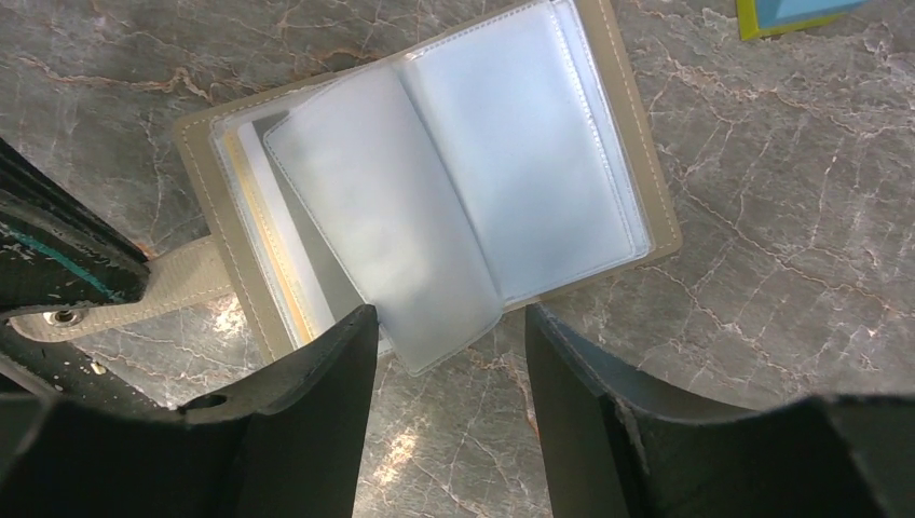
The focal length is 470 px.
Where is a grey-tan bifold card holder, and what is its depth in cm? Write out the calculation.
Position in the image: (429, 183)
Opposite edges: (226, 270), (647, 128)
Apparent size = sqrt((647 - 226)**2 + (270 - 128)**2) = 444 px
Real size ~ 15.8 cm
Distance from the camera = focal length * real size / apparent size = 470 * 15.8 / 444 = 16.7 cm
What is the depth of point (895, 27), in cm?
17.0
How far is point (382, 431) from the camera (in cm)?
18.4
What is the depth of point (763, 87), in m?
0.172
